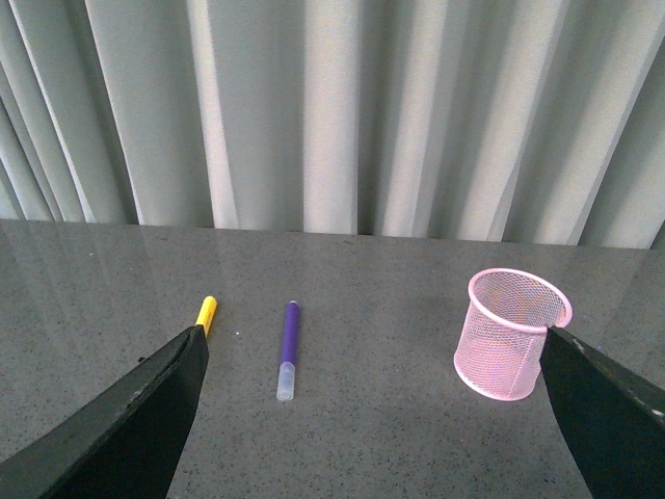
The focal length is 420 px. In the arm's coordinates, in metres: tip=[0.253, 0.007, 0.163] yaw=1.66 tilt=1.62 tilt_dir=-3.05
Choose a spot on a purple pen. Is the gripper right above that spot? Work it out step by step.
Purple pen: pixel (289, 343)
Spot straight below the gripper: below the image
Gap right in the image ≈ -0.049 m
Gap up in the image ≈ 0.265 m
Image right, in the arm's axes = (cos(yaw), sin(yaw)) = (cos(1.66), sin(1.66)) = (-0.089, 0.996)
Image up, in the arm's axes = (-sin(yaw), cos(yaw)) = (-0.996, -0.089)
Move = gap right * image right + gap up * image up = -0.049 * (-0.089, 0.996) + 0.265 * (-0.996, -0.089) = (-0.260, -0.072) m
Goal = tip + move = (0.253, 0.007) + (-0.260, -0.072) = (-0.007, -0.065) m
Distance to move = sqrt((-0.260)^2 + (-0.072)^2) = 0.270 m
Lined up (within 0.02 m)? 0.270 >= 0.02, so no
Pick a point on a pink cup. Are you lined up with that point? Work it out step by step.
Pink cup: pixel (513, 306)
Spot straight below the gripper: below the image
Gap right in the image ≈ 0.180 m
Gap up in the image ≈ 0.268 m
Image right, in the arm's axes = (cos(yaw), sin(yaw)) = (cos(1.66), sin(1.66)) = (-0.089, 0.996)
Image up, in the arm's axes = (-sin(yaw), cos(yaw)) = (-0.996, -0.089)
Move = gap right * image right + gap up * image up = 0.180 * (-0.089, 0.996) + 0.268 * (-0.996, -0.089) = (-0.283, 0.155) m
Goal = tip + move = (0.253, 0.007) + (-0.283, 0.155) = (-0.030, 0.162) m
Distance to move = sqrt((-0.283)^2 + 0.155^2) = 0.323 m
Lined up (within 0.02 m)? 0.323 >= 0.02, so no
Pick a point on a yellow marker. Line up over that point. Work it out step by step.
Yellow marker: pixel (209, 307)
Spot straight below the gripper: below the image
Gap right in the image ≈ -0.146 m
Gap up in the image ≈ 0.320 m
Image right, in the arm's axes = (cos(yaw), sin(yaw)) = (cos(1.66), sin(1.66)) = (-0.089, 0.996)
Image up, in the arm's axes = (-sin(yaw), cos(yaw)) = (-0.996, -0.089)
Move = gap right * image right + gap up * image up = -0.146 * (-0.089, 0.996) + 0.320 * (-0.996, -0.089) = (-0.306, -0.174) m
Goal = tip + move = (0.253, 0.007) + (-0.306, -0.174) = (-0.053, -0.167) m
Distance to move = sqrt((-0.306)^2 + (-0.174)^2) = 0.352 m
Lined up already (within 0.02 m)? 0.352 >= 0.02, so no
